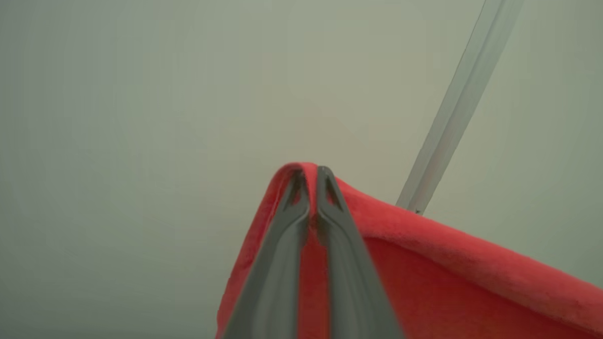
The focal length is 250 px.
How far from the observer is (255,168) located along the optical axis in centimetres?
38.4

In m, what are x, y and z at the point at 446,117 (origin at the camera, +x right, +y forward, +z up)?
(0.235, 0.395, 0.086)

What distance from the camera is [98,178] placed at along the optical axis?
1.175 feet

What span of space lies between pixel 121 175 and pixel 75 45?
0.177m

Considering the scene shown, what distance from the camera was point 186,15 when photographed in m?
0.294

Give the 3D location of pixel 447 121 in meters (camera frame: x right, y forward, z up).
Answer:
(0.240, 0.400, 0.079)

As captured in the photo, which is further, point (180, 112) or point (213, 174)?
point (213, 174)

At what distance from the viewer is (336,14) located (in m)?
0.316

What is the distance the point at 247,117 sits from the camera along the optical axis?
1.155 feet

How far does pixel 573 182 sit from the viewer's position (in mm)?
490

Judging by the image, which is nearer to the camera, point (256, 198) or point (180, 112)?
point (180, 112)

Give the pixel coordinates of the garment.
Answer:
(460,290)

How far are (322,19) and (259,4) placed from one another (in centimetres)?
8.2

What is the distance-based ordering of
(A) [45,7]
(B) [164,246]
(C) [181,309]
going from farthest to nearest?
(C) [181,309] → (B) [164,246] → (A) [45,7]

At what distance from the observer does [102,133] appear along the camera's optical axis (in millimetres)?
335

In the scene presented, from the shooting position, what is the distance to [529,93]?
0.401m

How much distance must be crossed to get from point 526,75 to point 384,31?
0.267 m

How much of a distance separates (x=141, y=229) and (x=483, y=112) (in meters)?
0.597
